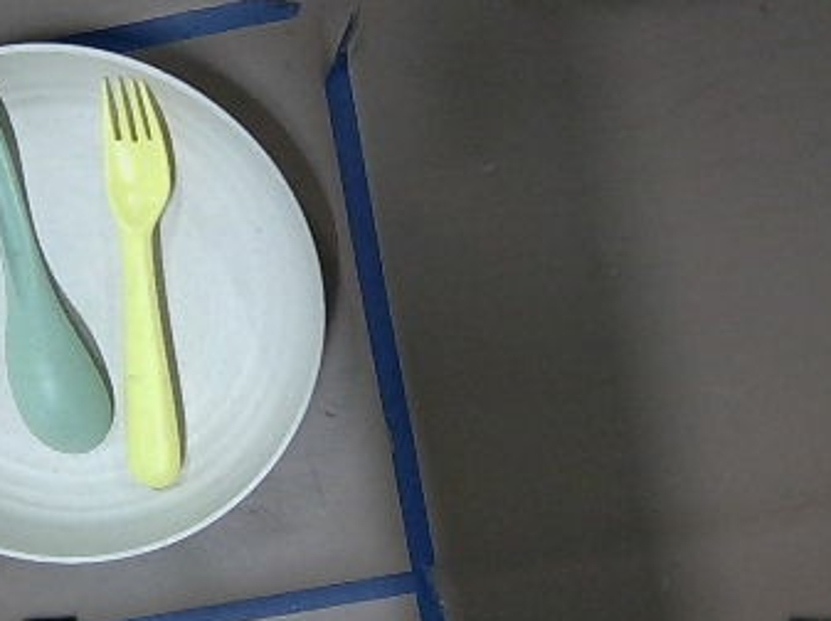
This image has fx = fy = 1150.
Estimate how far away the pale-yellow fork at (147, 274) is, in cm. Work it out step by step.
Actual size ≈ 15.9 cm
Edges: (132, 80), (165, 486)
Size in pixels = √((165 - 132)² + (486 - 80)²) = 407 px
Distance = focal length × actual size / size in pixels = 1150 × 15.9 / 407 = 44.9 cm
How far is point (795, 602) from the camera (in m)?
0.48
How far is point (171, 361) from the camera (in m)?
0.46
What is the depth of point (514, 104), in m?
0.44
